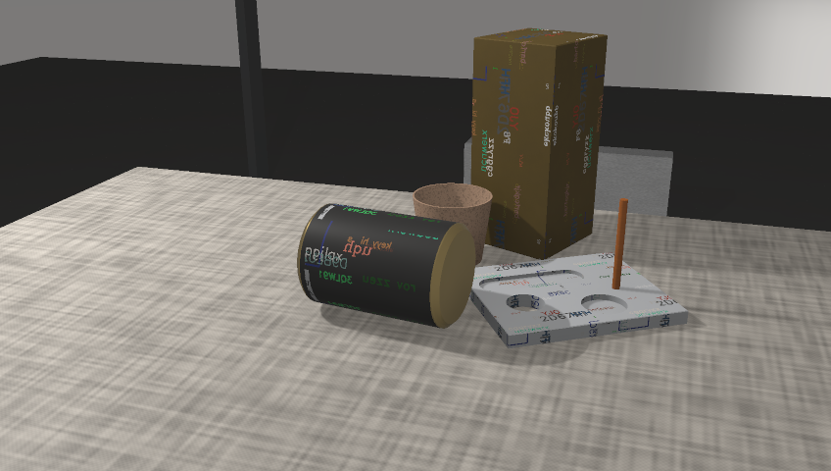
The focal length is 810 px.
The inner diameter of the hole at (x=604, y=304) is 0.033 metres.
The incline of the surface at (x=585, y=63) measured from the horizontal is 90°.
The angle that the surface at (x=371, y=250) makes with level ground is 54°.
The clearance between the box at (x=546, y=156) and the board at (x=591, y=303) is 0.018 metres.
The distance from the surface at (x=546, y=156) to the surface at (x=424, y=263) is 0.174 metres.
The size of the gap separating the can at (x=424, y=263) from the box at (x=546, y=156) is 0.103 metres.
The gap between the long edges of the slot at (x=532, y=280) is 0.024 metres.
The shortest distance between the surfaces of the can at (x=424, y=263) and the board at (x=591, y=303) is 0.008 metres.
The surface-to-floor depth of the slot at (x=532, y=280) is 0.003 metres.
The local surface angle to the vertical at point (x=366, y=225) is 66°.
